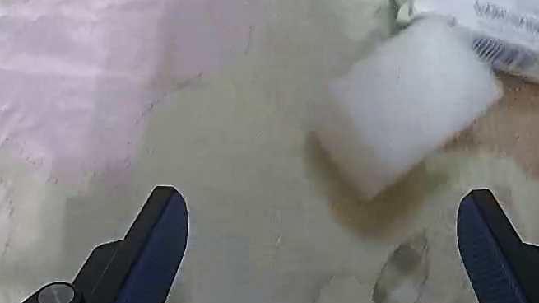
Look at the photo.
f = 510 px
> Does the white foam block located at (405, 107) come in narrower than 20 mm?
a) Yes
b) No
b)
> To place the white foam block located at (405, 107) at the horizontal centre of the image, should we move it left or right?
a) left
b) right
a)
